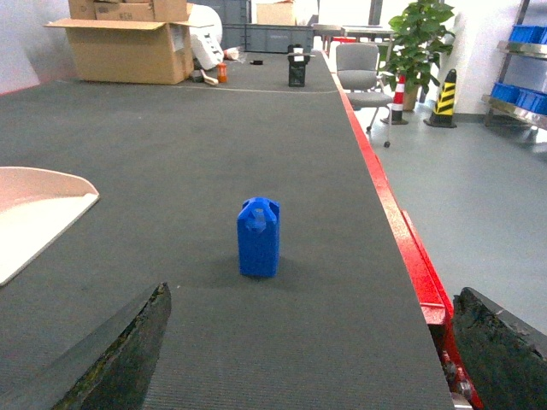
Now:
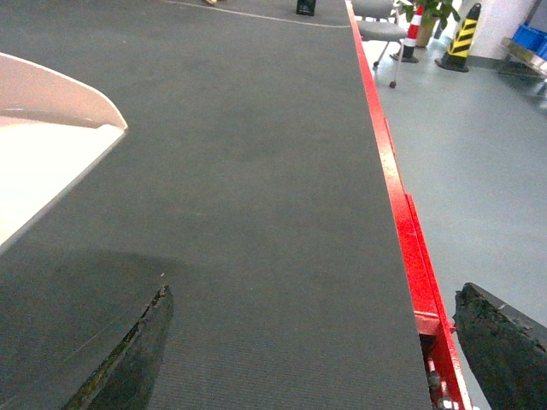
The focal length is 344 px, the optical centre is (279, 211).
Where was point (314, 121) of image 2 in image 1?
[310, 162]
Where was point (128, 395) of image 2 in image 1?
on the gripper
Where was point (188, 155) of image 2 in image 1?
[198, 195]
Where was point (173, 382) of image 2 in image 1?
[191, 373]
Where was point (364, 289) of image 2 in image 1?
[369, 287]
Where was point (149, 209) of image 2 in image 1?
[165, 237]
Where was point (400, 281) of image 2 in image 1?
[403, 279]
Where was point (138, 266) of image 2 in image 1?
[156, 281]
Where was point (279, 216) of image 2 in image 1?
[283, 235]
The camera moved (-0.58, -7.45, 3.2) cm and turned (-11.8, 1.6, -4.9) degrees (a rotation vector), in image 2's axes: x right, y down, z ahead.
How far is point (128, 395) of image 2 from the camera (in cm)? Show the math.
Match in image 1: it moves with the camera, so can't triangulate
Depth ≈ 7.7 cm
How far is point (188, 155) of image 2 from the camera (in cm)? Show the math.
Match in image 1: (198, 195)
Lens distortion: small
Corrected for the turn = (198, 195) rotated by (11.8, -1.6, 4.9) degrees = (190, 114)
Parallax in y = 114 − 155 = -41 px
Pixels from centre = 114 − 211 = -97 px
Depth = (focal length × move down − pixels from centre × move ahead) ÷ parallax = (344 × (-7.45) − (-97) × 3.2) ÷ (-41) = (-2562.8 − (-310.4)) ÷ (-41) = -2252.4 ÷ (-41) = 54.9 cm
